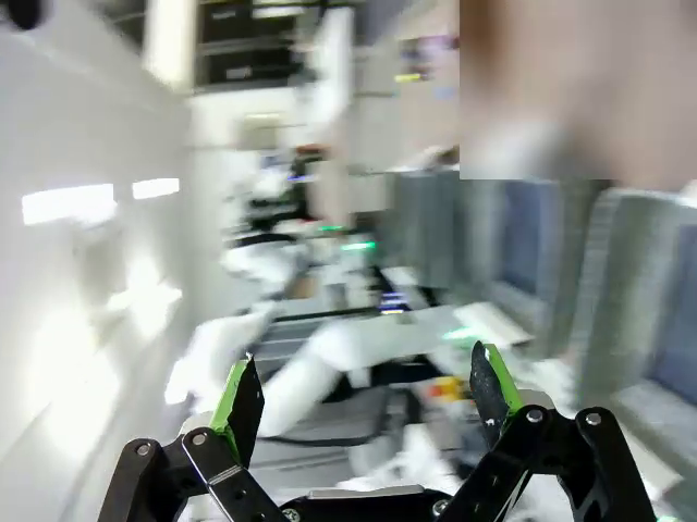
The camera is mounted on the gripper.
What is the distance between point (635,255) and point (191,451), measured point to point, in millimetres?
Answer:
Approx. 328 mm.
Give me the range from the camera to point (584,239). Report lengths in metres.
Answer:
Approx. 0.334 m.
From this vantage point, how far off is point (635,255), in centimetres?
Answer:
Approx. 25.8 cm.
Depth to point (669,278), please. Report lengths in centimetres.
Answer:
Approx. 25.1 cm.
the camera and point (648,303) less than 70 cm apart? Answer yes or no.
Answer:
Yes.
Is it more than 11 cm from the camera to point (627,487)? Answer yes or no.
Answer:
No.
